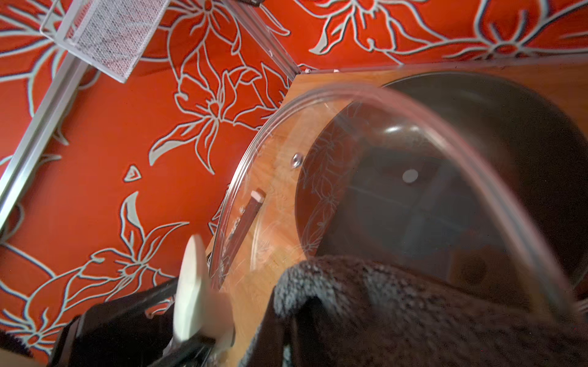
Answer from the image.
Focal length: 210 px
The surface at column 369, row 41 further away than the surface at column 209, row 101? nope
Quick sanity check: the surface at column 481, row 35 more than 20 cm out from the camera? yep
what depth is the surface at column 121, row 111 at approximately 47.1 cm
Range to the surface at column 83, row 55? approximately 30.4 cm
